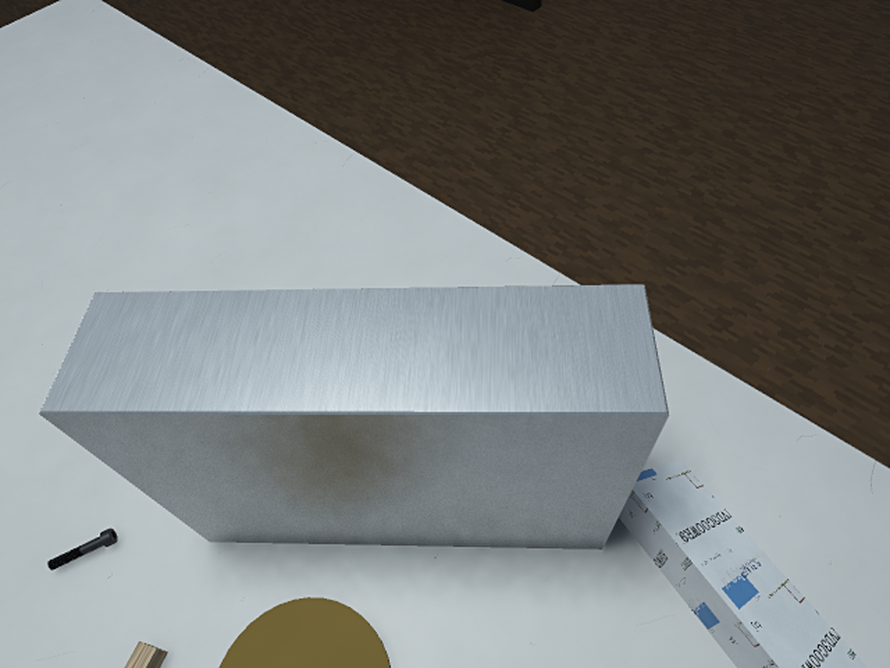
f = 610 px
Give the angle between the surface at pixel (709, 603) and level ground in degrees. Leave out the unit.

90

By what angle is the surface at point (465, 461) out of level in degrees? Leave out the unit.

90

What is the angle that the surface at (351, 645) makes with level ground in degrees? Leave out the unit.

0

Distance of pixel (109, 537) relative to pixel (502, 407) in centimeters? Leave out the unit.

27.0

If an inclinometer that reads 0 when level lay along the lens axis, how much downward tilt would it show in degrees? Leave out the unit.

55

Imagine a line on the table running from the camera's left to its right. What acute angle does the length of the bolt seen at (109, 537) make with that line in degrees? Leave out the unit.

27

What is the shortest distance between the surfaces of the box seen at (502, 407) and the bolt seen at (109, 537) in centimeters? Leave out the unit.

5.4

